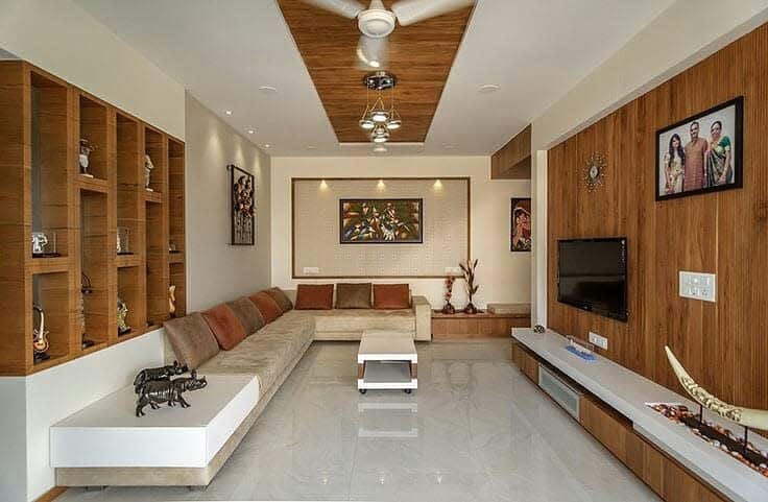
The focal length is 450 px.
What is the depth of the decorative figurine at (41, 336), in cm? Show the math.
Edges: (40, 306), (40, 362)
Physical span ~ 32.8 cm
Apparent span = 362 - 306 = 56 px
Distance = focal length * physical span / apparent span = 450 * 32.8 / 56 = 263.6 cm
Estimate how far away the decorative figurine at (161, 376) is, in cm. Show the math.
Edges: (134, 390), (187, 366)
Physical span ~ 39.0 cm
Apparent span = sqrt((187 - 134)**2 + (390 - 366)**2) = 58 px
Distance = focal length * physical span / apparent span = 450 * 39.0 / 58 = 302.6 cm
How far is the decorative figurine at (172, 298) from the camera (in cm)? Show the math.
Edges: (171, 284), (173, 317)
Physical span ~ 30.9 cm
Apparent span = sqrt((173 - 171)**2 + (317 - 284)**2) = 33 px
Distance = focal length * physical span / apparent span = 450 * 30.9 / 33 = 421.4 cm
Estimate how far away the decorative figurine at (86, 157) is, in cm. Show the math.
Edges: (86, 139), (85, 175)
Physical span ~ 23.9 cm
Apparent span = sqrt((86 - 85)**2 + (175 - 139)**2) = 36 px
Distance = focal length * physical span / apparent span = 450 * 23.9 / 36 = 298.8 cm
